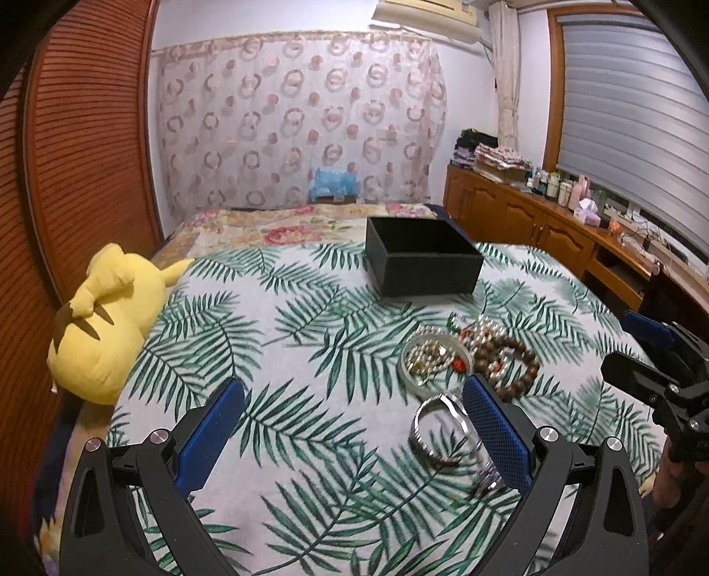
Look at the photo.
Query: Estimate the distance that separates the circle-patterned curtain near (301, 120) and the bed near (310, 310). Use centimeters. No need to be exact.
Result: roughly 199 cm
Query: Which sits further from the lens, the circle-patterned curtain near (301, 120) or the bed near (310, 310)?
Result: The circle-patterned curtain is more distant.
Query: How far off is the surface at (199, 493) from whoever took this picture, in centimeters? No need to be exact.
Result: The depth is 13 cm.
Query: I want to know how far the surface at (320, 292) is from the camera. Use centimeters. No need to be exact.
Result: Estimated at 33 cm.
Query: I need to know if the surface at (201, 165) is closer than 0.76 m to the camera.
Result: no
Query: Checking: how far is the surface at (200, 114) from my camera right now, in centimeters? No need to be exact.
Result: Approximately 145 cm.
